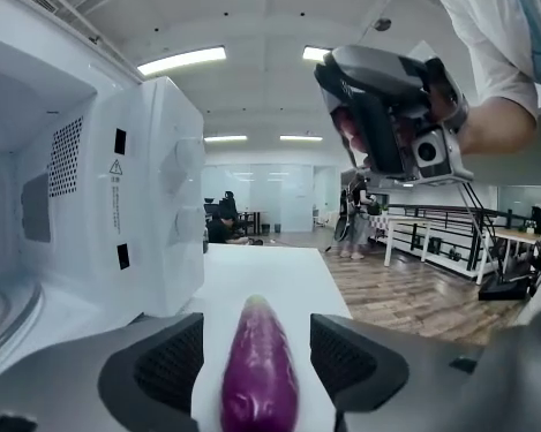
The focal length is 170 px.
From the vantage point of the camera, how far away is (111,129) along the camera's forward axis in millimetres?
107

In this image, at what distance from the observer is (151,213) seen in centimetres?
13.6

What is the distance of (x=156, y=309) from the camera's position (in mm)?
142

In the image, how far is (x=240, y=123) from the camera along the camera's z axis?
5.007 metres

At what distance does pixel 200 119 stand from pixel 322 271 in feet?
1.136

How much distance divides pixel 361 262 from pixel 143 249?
3086mm

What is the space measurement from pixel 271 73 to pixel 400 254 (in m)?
4.378

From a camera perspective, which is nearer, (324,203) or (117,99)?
(117,99)

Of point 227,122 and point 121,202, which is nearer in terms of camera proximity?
point 121,202

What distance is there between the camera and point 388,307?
1375 millimetres

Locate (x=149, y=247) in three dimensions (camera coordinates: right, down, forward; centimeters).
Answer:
(-11.2, 2.7, 13.7)

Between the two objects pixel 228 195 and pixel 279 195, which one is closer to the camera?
pixel 228 195

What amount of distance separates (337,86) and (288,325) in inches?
9.26

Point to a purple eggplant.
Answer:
(258, 374)

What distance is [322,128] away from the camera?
5246mm

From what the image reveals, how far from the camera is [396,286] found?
1.762 m

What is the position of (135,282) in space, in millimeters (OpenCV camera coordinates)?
(-132, 64, 135)

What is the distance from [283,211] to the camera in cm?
542.6
